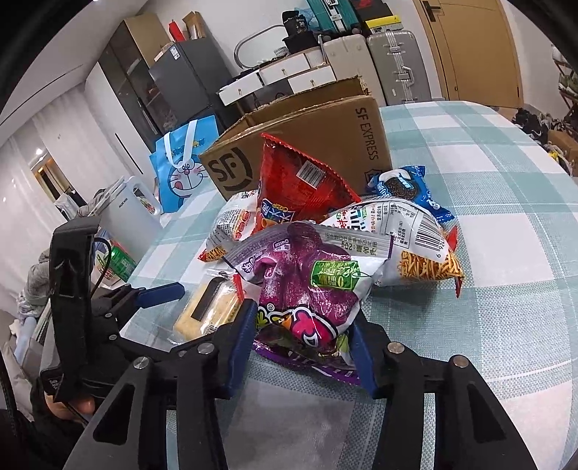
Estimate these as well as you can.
closer: the surface at (139,274) or the surface at (169,187) ... surface at (139,274)
est. distance the surface at (312,402) to the surface at (169,187) (inches) ... 27.5
the surface at (419,261) depth estimate (inches) ... 3.9
farther of the surface at (312,402) and the surface at (164,191) ... surface at (164,191)
the surface at (352,68) observed depth (inches) ... 51.3
the surface at (352,68) / the surface at (139,274) distance (inches) ... 70.0
the surface at (247,117) distance to camera (inches) ... 13.5
